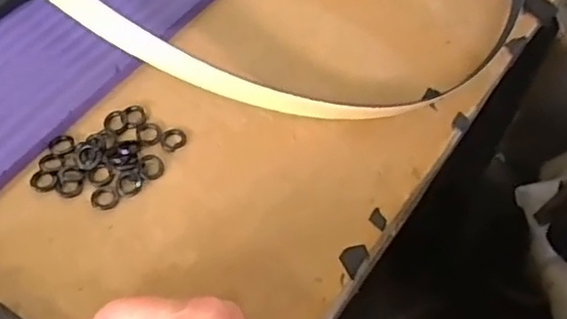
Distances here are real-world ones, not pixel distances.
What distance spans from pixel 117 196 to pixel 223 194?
0.051m

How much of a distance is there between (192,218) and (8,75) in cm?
13.2

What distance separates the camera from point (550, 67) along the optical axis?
29.83 inches

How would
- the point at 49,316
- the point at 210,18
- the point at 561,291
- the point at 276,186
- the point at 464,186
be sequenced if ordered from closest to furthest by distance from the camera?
the point at 49,316 < the point at 276,186 < the point at 210,18 < the point at 561,291 < the point at 464,186

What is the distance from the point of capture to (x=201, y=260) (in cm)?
28.9

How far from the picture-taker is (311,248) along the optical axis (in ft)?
1.008

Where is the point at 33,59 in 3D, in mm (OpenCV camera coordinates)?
(-136, -54, 334)

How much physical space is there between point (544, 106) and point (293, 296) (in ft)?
1.960

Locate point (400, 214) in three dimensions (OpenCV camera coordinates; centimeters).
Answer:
(6.1, 2.9, 33.2)

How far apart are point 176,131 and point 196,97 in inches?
0.98

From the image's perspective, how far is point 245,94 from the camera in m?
0.316

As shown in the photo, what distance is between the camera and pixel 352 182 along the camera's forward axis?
1.058 feet

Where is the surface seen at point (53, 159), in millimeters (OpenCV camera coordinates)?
(-114, 0, 308)

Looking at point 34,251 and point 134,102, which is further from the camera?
point 134,102

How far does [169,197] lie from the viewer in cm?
29.9

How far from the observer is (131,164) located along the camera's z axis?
30.7cm

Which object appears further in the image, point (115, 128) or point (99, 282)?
point (115, 128)

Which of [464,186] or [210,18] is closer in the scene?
[210,18]

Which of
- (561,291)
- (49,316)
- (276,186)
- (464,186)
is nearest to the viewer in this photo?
(49,316)

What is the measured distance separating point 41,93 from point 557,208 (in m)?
0.542

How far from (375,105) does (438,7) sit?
0.079m

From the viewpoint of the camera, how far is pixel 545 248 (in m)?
0.679

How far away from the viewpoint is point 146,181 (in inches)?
11.98
